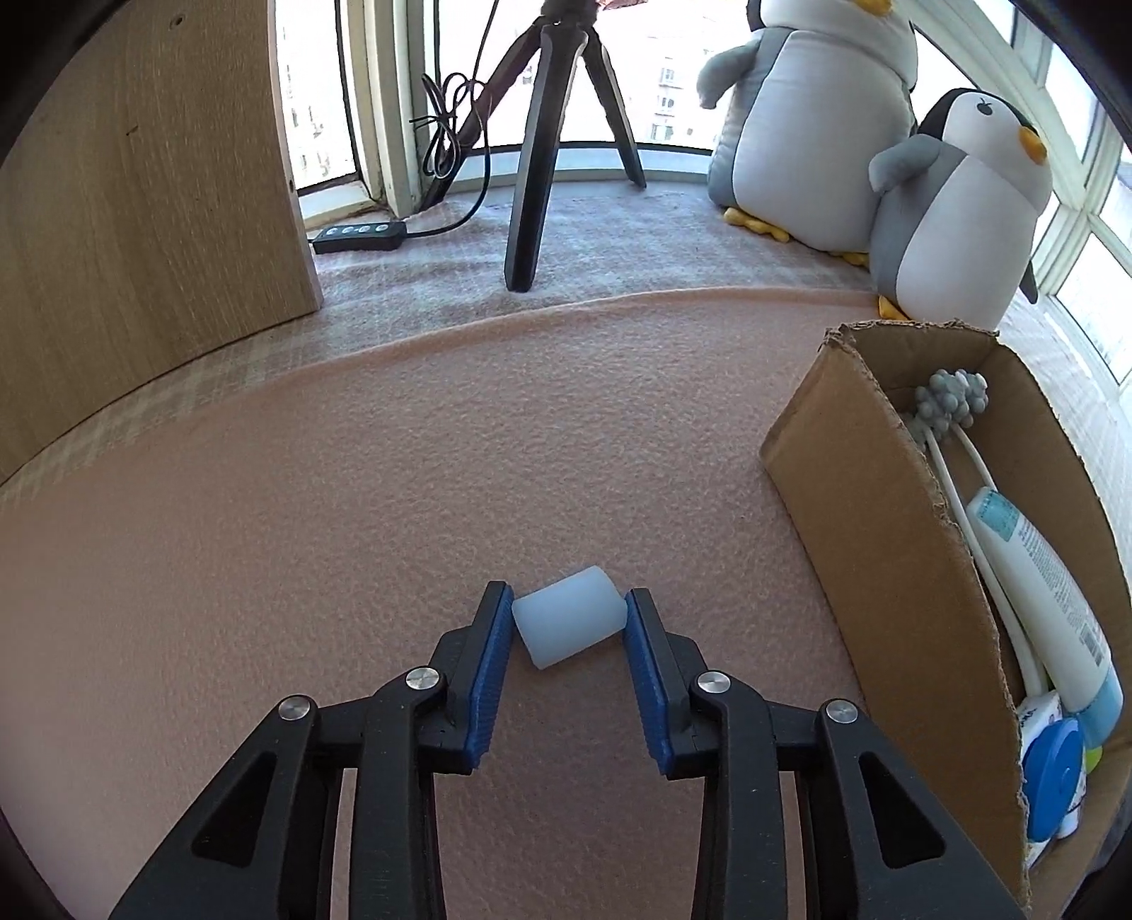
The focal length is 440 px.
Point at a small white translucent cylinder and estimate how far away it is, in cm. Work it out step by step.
Pixel: (569, 626)
Edge pixels: (521, 638), (620, 594)
Size in pixels = √((620 − 521)² + (638 − 594)²) = 108 px
Real size ≈ 3.0 cm
Distance from the camera = focal length × real size / size in pixels = 440 × 3.0 / 108 = 12.2 cm
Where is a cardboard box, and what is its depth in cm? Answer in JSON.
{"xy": [869, 510], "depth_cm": 10.2}
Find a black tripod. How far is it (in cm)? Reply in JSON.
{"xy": [530, 163], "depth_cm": 17.5}
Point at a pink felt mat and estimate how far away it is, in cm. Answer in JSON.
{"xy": [354, 496], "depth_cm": 14.2}
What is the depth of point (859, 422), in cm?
10.0
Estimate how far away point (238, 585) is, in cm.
12.0
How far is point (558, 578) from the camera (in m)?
0.131
